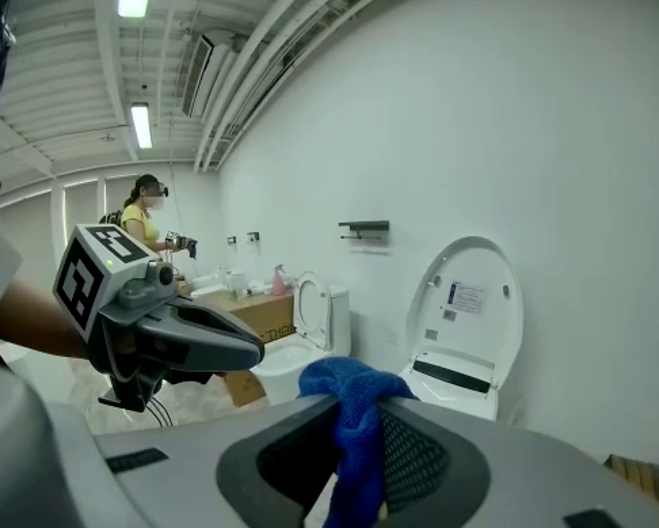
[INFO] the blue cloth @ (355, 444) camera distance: 73 millimetres.
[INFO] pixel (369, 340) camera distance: 1246 millimetres.
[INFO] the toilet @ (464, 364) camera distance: 631 millimetres.
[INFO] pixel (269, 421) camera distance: 67 millimetres.
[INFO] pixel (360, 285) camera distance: 1265 millimetres.
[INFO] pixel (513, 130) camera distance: 548 millimetres.
